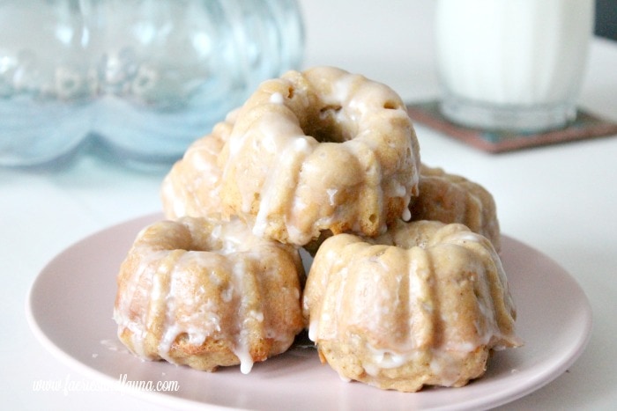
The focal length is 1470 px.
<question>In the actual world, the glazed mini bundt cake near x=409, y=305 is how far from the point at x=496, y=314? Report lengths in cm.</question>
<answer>Estimated: 3.3 cm.</answer>
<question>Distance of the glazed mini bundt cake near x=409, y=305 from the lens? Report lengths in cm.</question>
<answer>47.5 cm from the camera.</answer>
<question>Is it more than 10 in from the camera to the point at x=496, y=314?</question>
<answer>yes</answer>
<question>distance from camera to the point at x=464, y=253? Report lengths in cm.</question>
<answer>48.3 cm.</answer>
